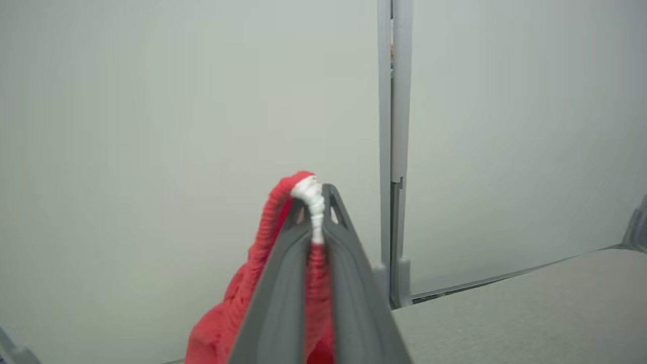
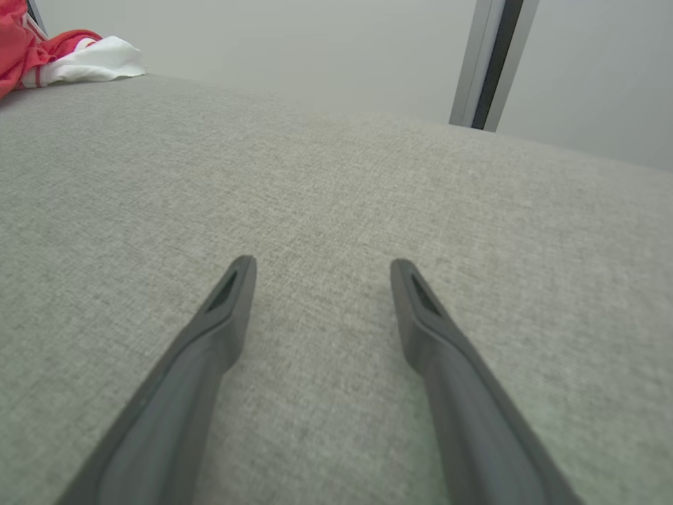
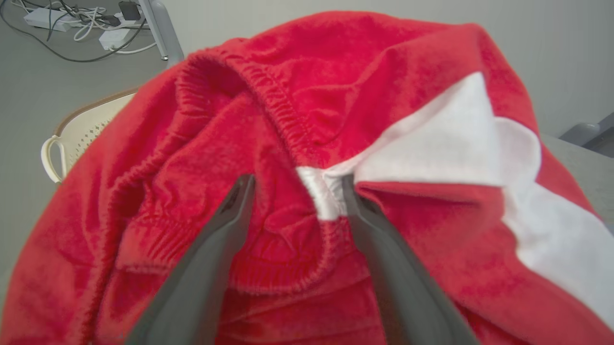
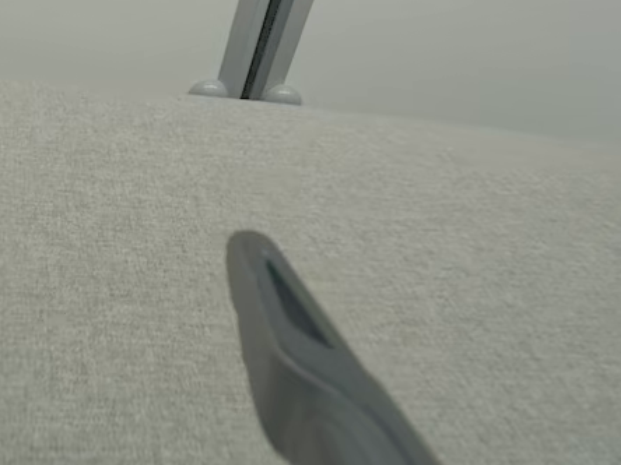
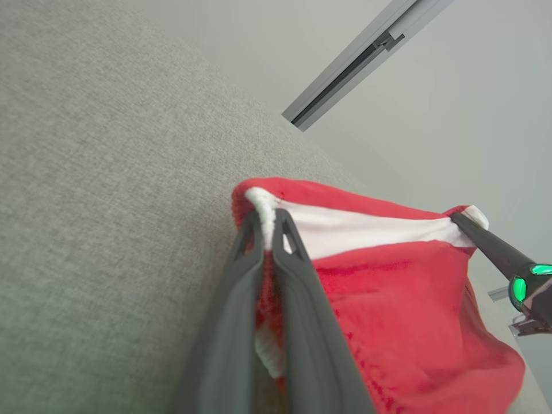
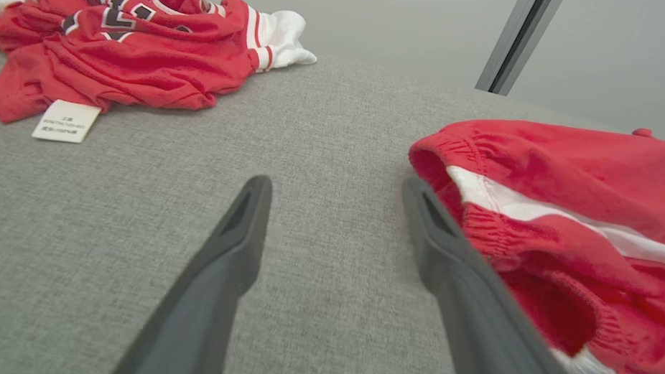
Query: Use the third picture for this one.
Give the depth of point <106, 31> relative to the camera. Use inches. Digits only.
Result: 41.1
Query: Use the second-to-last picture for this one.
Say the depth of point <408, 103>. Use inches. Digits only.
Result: 22.5
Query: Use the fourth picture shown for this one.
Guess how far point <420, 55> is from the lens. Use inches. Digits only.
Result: 28.2
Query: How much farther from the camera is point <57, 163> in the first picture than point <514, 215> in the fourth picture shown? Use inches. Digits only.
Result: 6.8
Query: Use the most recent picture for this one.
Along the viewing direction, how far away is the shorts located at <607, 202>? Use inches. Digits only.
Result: 6.6
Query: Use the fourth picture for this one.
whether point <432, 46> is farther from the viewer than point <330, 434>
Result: Yes
